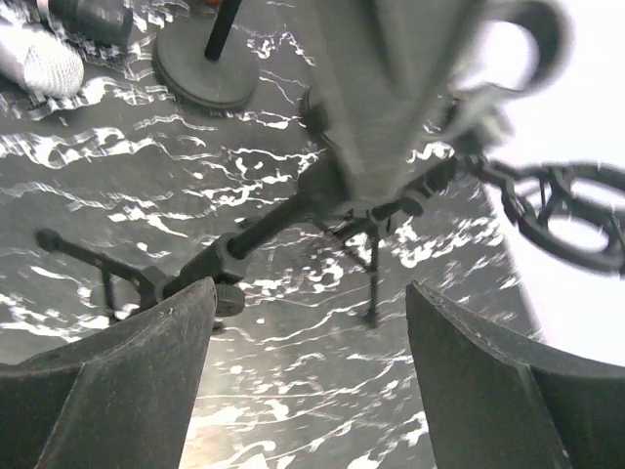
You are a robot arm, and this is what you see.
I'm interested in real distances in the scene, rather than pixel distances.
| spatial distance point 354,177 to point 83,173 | 30.5 centimeters |
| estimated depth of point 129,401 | 8.0 centimeters |
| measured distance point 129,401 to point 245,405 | 27.9 centimeters |
